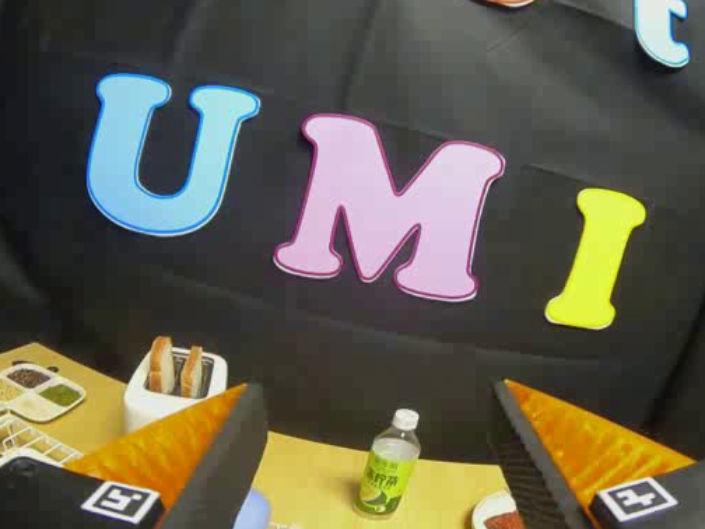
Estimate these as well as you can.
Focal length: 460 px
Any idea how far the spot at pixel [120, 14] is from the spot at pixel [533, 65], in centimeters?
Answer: 81.4 cm.
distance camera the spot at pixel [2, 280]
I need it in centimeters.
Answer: 81.7 cm.
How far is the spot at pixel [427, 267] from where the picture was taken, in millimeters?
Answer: 775 mm.
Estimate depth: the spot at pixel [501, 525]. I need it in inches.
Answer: 20.6 in.
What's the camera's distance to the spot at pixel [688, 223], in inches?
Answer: 30.4 in.
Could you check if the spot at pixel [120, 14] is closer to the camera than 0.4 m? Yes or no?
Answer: No.
